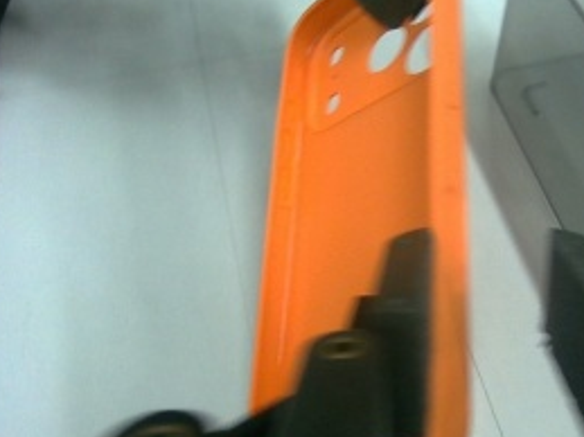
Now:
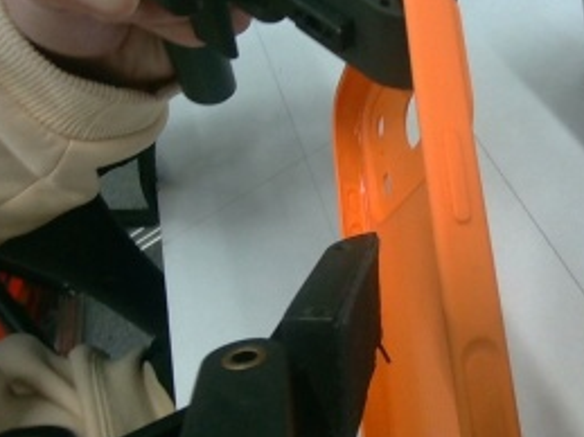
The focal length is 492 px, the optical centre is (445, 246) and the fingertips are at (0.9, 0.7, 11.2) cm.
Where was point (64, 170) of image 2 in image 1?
out of view
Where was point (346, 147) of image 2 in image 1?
[298, 61]
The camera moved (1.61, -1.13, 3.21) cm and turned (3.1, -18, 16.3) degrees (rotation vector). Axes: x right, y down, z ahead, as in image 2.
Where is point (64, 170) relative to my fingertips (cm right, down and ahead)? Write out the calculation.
In image 1: out of view, so can't triangulate
Estimated depth ≈ 23.8 cm
Right of the camera ≈ -18.6 cm
Down from the camera ≈ -3.8 cm
From the fingertips = (right, down, depth) - fingertips = (-18.6, -3.8, 23.8) - (0.9, 0.7, 11.2) = (-19.5, -4.5, 12.6) cm
Between the fingers? no
